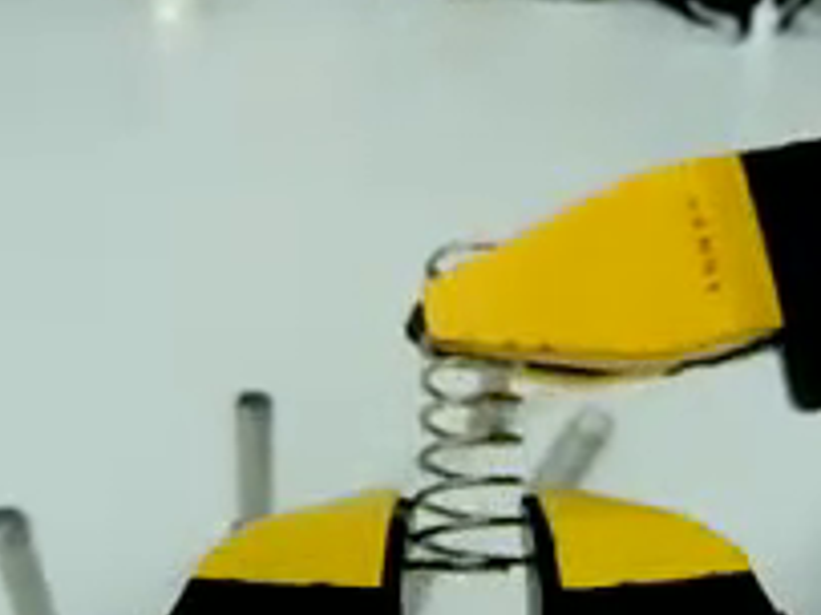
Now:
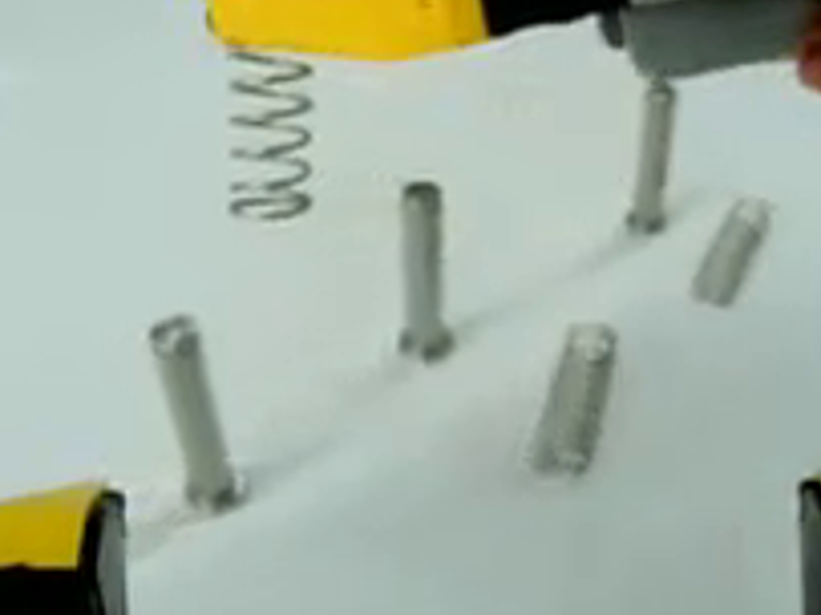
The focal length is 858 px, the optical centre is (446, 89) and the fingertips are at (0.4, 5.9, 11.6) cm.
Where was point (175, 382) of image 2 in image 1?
[8, 563]
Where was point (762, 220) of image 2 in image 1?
[603, 430]
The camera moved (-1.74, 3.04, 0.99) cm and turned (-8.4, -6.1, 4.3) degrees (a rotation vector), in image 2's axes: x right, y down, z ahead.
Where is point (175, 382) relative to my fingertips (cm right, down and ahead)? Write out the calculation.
In image 1: (8, 563)
Lens distortion: too large to triangulate
Estimated depth ≈ 18.2 cm
Right of the camera ≈ -6.2 cm
Down from the camera ≈ 6.7 cm
Offset = (right, down, depth) − fingertips = (-6.2, 6.7, 18.2) − (0.4, 5.9, 11.6) = (-6.6, 0.8, 6.6) cm
Between the fingers? no
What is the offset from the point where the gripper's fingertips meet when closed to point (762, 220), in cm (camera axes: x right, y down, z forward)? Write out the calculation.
In image 1: (603, 430)
Lens distortion: too large to triangulate
Estimated depth ≈ 30.9 cm
Right of the camera ≈ 12.0 cm
Down from the camera ≈ 5.0 cm
Offset = (right, down, depth) − fingertips = (12.0, 5.0, 30.9) − (0.4, 5.9, 11.6) = (11.6, -0.9, 19.3) cm
Between the fingers? no
